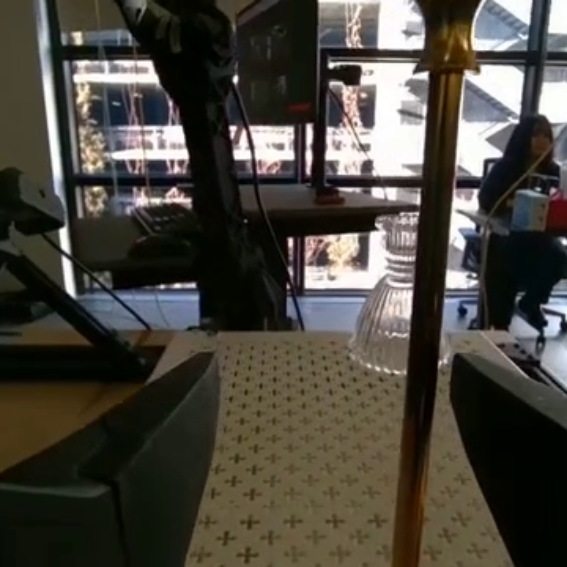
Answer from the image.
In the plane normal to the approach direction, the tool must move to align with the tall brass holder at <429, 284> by fourteen millimetres to the right and twenty-three millimetres up.
